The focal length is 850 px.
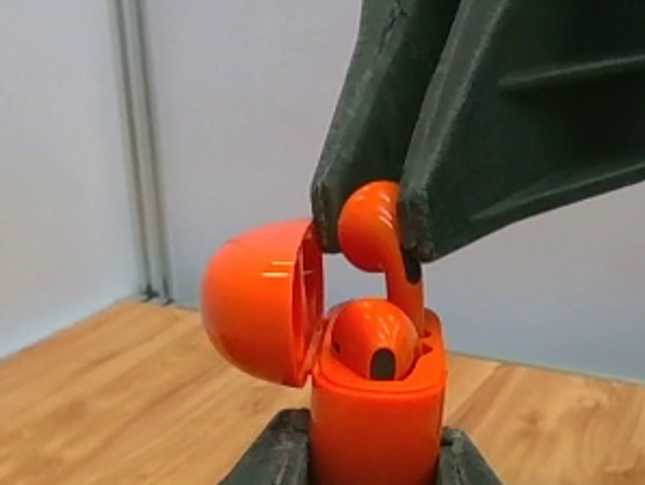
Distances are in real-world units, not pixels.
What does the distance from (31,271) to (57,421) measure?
0.803 feet

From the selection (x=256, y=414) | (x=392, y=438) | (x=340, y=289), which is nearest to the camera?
(x=392, y=438)

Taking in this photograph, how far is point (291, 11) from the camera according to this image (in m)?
0.910

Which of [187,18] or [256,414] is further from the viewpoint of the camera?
[187,18]

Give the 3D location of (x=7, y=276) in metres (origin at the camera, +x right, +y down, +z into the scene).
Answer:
(-0.317, 0.036, 0.876)

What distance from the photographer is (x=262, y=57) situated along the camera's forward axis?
0.938 metres

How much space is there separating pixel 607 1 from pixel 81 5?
848 millimetres

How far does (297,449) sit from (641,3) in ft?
0.380

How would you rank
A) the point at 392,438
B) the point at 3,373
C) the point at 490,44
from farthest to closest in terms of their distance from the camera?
1. the point at 3,373
2. the point at 490,44
3. the point at 392,438

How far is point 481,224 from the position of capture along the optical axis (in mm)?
145

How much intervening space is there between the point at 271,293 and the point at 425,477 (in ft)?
0.115

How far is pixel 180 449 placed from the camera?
2.148 ft

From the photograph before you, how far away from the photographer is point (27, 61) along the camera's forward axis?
2.877ft

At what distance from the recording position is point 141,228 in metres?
1.051

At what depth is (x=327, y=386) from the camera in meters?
0.119

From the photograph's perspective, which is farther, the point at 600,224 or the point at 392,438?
the point at 600,224

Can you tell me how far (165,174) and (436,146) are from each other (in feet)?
3.027

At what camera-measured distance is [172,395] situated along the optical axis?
0.748m

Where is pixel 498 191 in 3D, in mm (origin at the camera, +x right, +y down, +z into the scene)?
(31, -9, 150)

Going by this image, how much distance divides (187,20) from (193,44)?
26 mm

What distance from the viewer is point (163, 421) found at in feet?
2.301

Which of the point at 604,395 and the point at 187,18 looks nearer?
the point at 604,395

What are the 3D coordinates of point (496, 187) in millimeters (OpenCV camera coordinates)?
(31, -10, 149)
